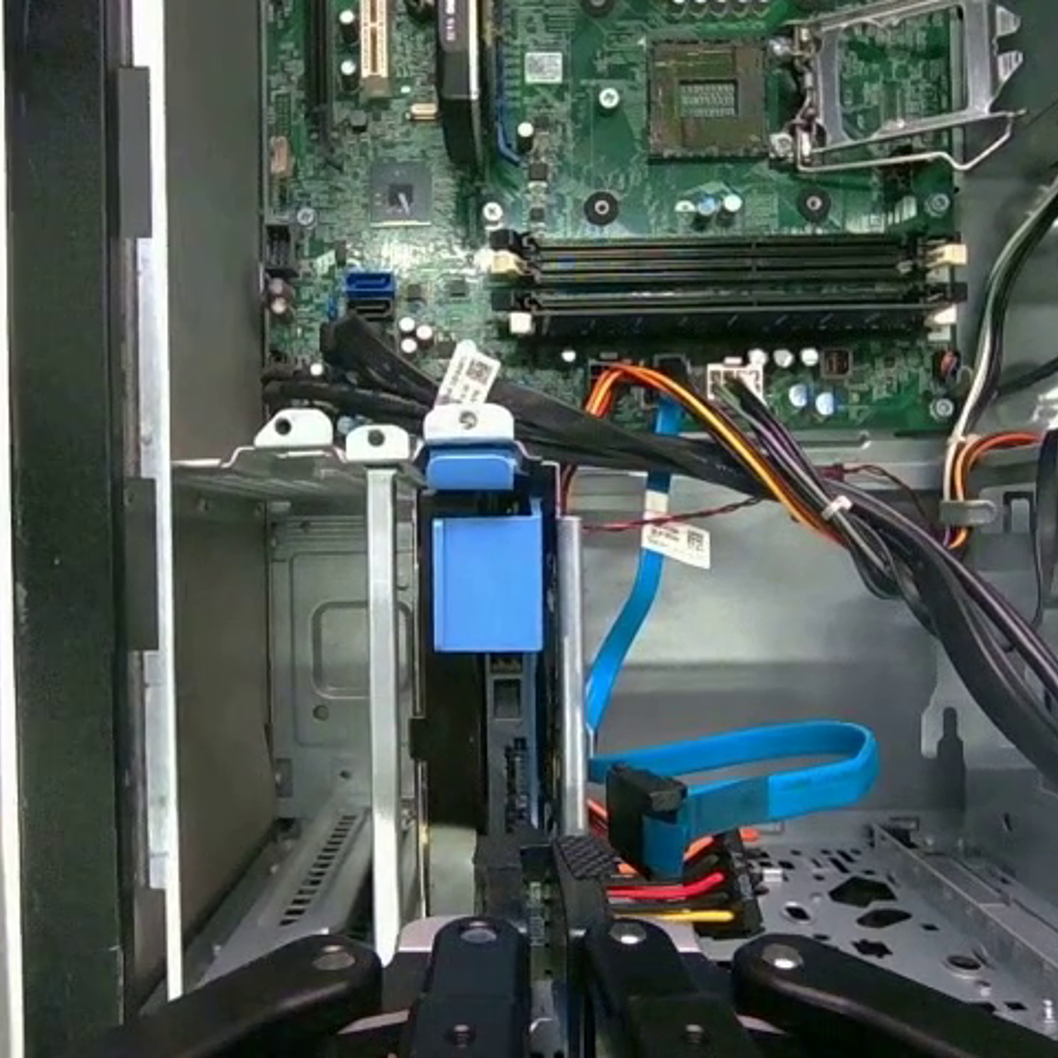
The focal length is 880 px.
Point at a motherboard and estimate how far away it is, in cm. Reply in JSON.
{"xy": [563, 186], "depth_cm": 31.3}
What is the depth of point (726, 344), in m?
0.308
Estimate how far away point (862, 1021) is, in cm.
9.2
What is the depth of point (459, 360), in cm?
24.0
